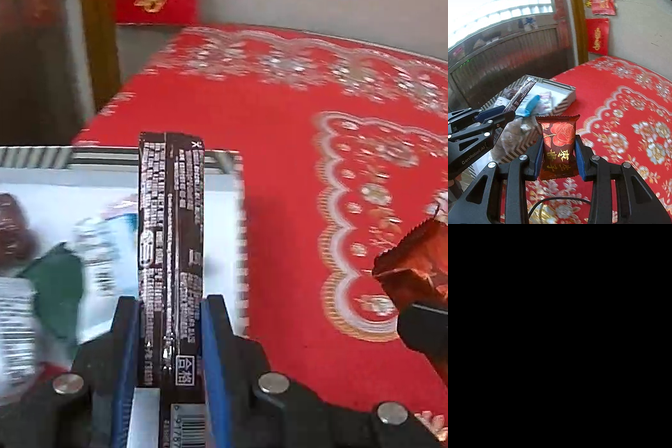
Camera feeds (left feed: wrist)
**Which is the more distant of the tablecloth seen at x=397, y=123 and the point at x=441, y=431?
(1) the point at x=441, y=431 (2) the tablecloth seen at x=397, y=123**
(2)

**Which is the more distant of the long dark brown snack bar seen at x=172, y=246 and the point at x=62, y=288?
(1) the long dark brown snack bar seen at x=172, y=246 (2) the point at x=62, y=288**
(2)

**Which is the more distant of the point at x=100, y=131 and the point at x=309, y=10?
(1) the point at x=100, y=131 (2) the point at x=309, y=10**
(2)

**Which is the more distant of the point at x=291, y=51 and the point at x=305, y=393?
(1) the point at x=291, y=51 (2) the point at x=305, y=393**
(1)

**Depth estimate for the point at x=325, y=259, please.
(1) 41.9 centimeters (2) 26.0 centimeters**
(2)

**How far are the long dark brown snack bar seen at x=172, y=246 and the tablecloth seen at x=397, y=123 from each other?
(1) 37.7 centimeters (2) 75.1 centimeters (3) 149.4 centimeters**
(1)

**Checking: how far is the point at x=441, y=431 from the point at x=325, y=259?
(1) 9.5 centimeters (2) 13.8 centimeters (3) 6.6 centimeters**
(2)

